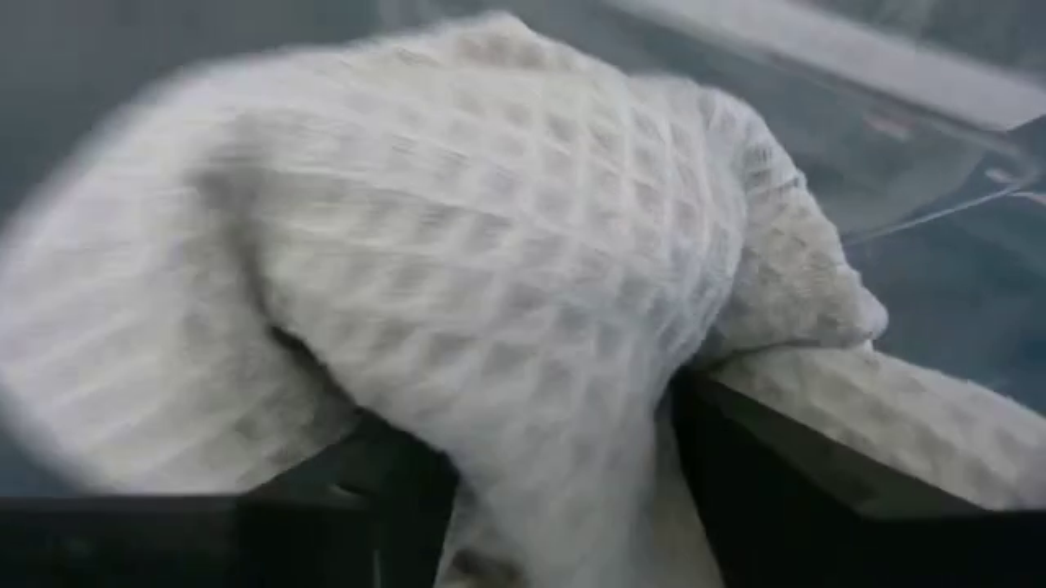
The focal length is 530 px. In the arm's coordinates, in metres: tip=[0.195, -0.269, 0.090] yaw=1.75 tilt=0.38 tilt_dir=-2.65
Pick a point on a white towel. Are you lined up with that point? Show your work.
White towel: at (564, 376)
Going straight down, the gripper lands at: (575, 386)
Offset right in the picture: about -0.001 m
Offset up in the picture: about 0.007 m
Picture right, in the arm's axes = (cos(yaw), sin(yaw)) = (cos(1.75), sin(1.75)) = (-0.178, 0.984)
Picture up, in the arm's axes = (-sin(yaw), cos(yaw)) = (-0.984, -0.178)
Move = offset right * picture right + offset up * picture up = -0.001 * (-0.178, 0.984) + 0.007 * (-0.984, -0.178) = (-0.007, -0.002) m
Goal = tip + move = (0.195, -0.269) + (-0.007, -0.002) = (0.188, -0.271) m
Length of the move = sqrt((-0.007)^2 + (-0.002)^2) = 0.007 m
Lined up (within 0.02 m)? 0.007 < 0.02, so yes
